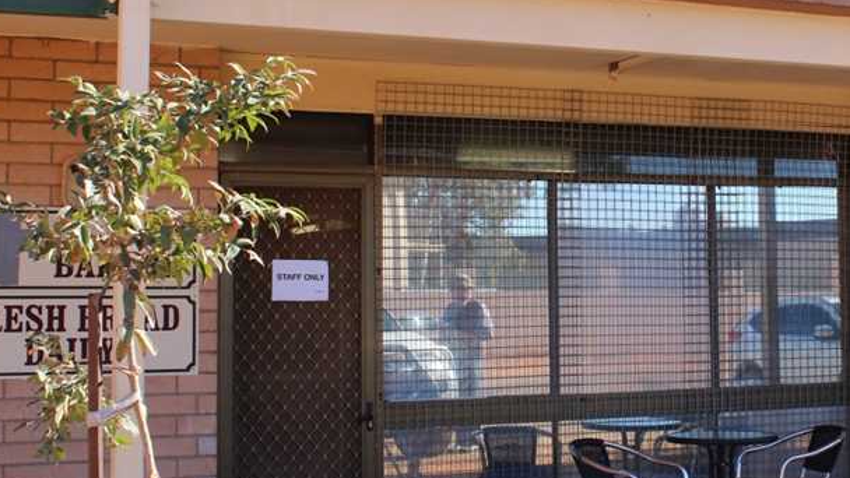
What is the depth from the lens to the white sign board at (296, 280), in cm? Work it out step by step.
Edges: (271, 280), (329, 280)
Actual size across the view ~ 31.4 cm
Size in the image = 329 - 271 = 58 px
Focal length ~ 1330 px
Depth = focal length * actual size / size in the image = 1330 * 31.4 / 58 = 720.0 cm
